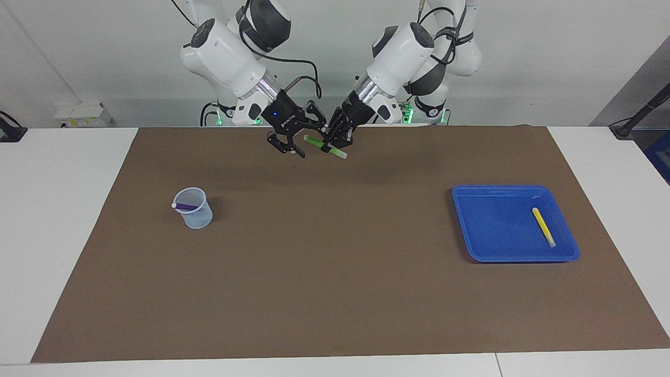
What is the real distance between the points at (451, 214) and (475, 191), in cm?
12.5
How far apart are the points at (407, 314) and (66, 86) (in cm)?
207.8
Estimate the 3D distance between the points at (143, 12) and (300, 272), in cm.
142.2
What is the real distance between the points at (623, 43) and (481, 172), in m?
1.382
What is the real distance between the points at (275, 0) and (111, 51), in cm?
143.5
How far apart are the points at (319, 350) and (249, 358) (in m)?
0.167
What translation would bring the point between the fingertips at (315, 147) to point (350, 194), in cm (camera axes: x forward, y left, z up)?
26.0, -9.9, -12.3
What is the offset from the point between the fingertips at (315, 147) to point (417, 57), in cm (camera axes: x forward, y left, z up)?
-16.9, -21.2, 15.6
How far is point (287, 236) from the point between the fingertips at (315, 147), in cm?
31.3
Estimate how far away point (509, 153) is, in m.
1.178
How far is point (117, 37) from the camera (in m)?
1.556
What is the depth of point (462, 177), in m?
1.105
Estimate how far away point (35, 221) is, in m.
0.979
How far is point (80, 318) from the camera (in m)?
0.825
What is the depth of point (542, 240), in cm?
97.7
